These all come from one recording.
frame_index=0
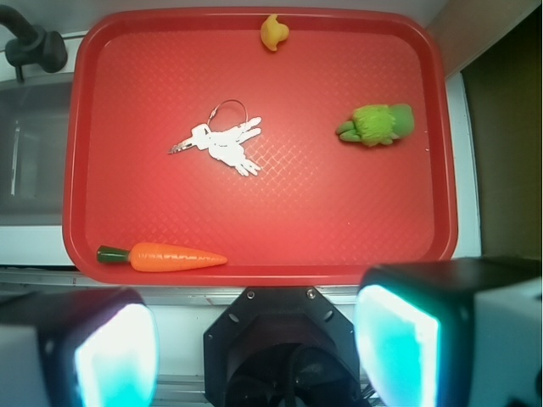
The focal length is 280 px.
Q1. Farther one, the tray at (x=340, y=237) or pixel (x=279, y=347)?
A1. the tray at (x=340, y=237)

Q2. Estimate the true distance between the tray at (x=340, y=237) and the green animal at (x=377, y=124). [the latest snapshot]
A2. 122 mm

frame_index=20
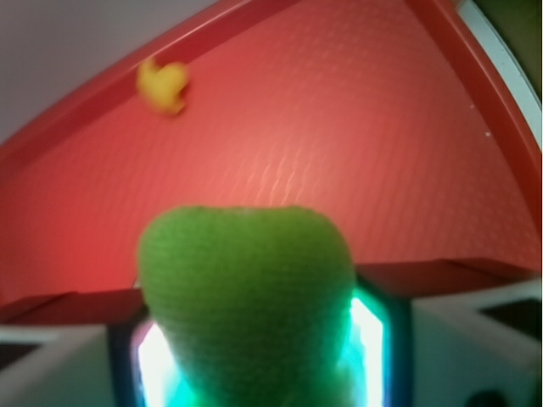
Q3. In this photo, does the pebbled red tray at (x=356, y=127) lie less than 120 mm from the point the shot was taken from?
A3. no

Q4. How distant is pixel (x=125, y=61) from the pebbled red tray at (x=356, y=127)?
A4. 166 mm

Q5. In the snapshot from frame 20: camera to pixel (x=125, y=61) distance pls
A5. 189 mm

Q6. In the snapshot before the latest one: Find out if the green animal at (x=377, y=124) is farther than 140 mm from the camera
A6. yes

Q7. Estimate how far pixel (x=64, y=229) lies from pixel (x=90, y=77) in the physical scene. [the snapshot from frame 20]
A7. 113 mm

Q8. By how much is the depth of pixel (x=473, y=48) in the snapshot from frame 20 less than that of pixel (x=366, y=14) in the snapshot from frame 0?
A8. 148 mm

